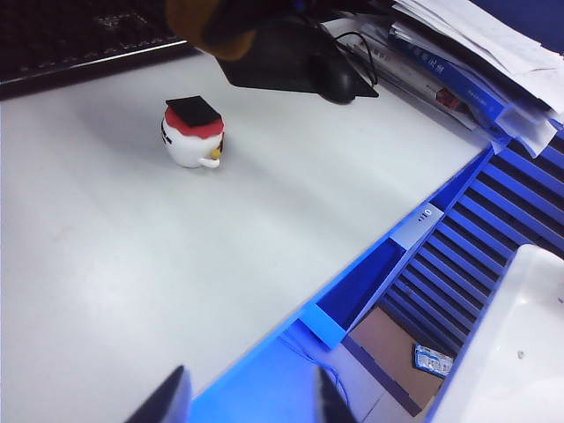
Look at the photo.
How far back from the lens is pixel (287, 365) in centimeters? 112.5
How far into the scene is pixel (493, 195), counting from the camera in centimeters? 97.3
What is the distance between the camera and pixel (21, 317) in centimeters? 23.3
